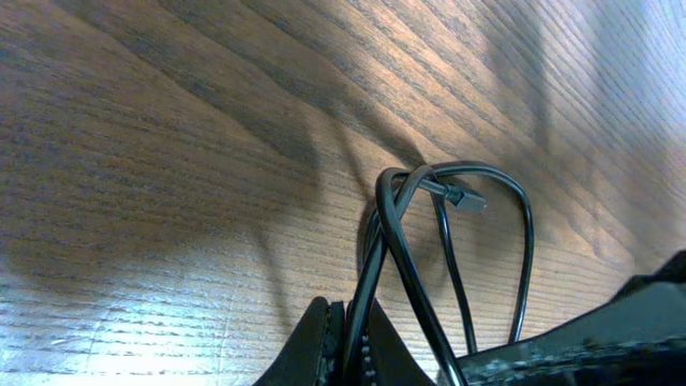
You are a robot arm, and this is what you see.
Estimate how far from the lens the plug located at (462,198) is. [inches] Round it. Don't use digits.
Answer:
seven inches
Compare the depth of the point at (513,147) and the point at (48,321); which is closer to the camera?
Answer:
the point at (48,321)
depth from camera for the point at (628,99)
[inches] Round it. Don't use digits.
Answer:
ten inches
Can you tell if the point at (175,76) is more than 1.8 inches away from the camera?
Answer:
yes
